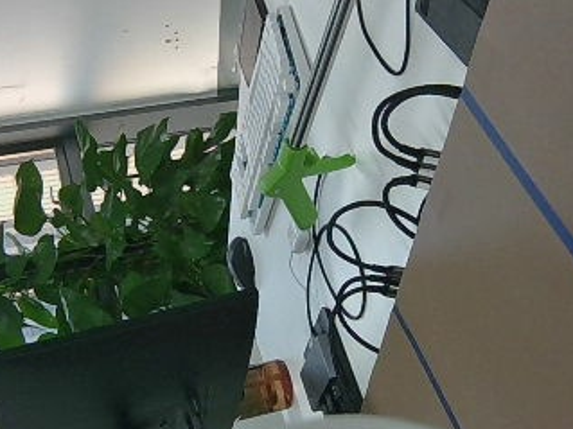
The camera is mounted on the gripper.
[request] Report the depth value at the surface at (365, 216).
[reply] 94.2 centimetres.
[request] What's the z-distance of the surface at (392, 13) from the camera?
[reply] 81.1 centimetres.
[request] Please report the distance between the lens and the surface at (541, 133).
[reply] 48.6 centimetres.
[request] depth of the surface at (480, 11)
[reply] 61.7 centimetres.
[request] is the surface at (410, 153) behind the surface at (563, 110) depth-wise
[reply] Yes.
